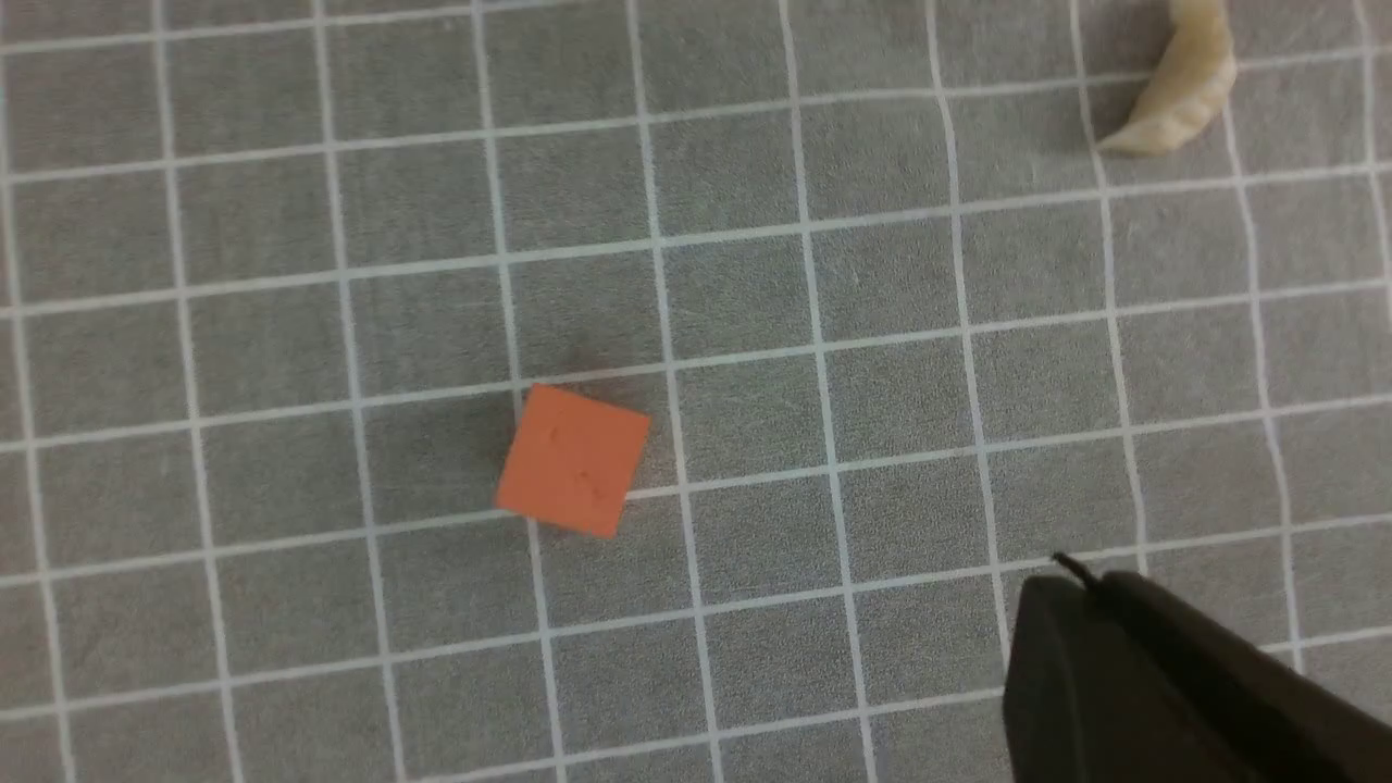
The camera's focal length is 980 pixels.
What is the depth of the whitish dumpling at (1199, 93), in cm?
31.8
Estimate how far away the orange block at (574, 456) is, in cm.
27.5
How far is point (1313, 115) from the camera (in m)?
0.339
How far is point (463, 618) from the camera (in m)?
0.307
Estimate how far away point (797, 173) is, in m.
0.317
